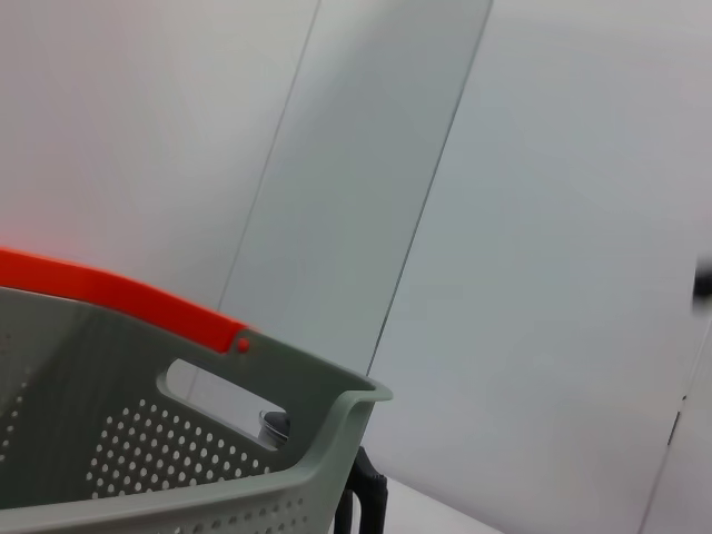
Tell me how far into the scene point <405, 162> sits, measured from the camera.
Roughly 0.857 meters.
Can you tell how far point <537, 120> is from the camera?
Roughly 0.896 meters.
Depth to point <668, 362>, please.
Roughly 0.822 meters.
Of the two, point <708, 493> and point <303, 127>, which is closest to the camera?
Point <303, 127>.
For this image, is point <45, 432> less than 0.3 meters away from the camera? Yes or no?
No.
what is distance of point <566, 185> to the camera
Roughly 0.878 meters.
